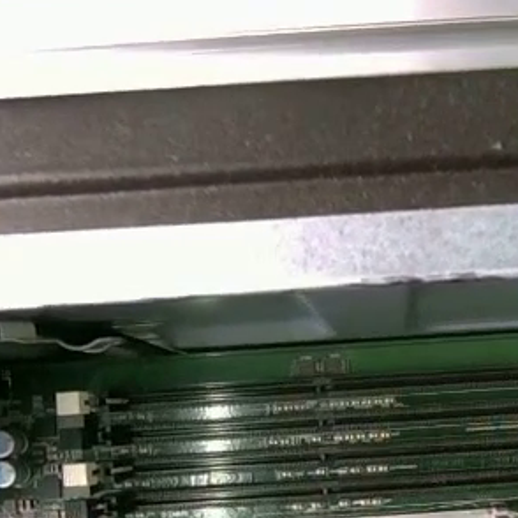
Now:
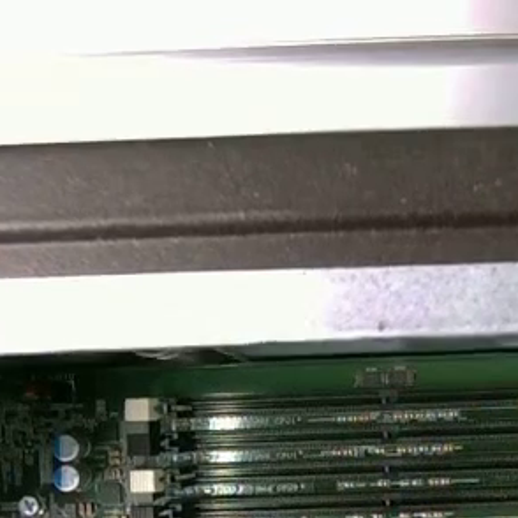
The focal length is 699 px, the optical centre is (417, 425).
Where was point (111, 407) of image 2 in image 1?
[48, 403]
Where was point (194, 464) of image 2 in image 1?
[132, 457]
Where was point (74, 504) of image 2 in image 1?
[13, 500]
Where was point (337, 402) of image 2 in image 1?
[272, 392]
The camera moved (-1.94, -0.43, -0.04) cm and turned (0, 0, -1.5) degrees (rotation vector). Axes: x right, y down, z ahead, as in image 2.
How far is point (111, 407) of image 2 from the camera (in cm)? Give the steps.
Match in image 1: (48, 403)
Lens distortion: small
Without the rotation = (48, 403) rotated by (0, 0, 1.5) degrees = (49, 393)
Parallax in x = 49 − 111 = -62 px
Pixels from centre = 49 − 417 = -368 px
Depth = (focal length × move right − pixels from centre × move ahead) ÷ parallax = (699 × (-1.94) − (-368) × (-0.04)) ÷ (-62) = (-1356.06 − 14.72) ÷ (-62) = -1370.78 ÷ (-62) = 22.1 cm
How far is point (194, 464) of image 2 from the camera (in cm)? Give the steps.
Match in image 1: (132, 457)
Lens distortion: small
Without the rotation = (132, 457) rotated by (0, 0, 1.5) degrees = (131, 450)
Parallax in x = 131 − 194 = -63 px
Pixels from centre = 131 − 417 = -286 px
Depth = (focal length × move right − pixels from centre × move ahead) ÷ parallax = (699 × (-1.94) − (-286) × (-0.04)) ÷ (-63) = (-1356.06 − 11.44) ÷ (-63) = -1367.5 ÷ (-63) = 21.7 cm
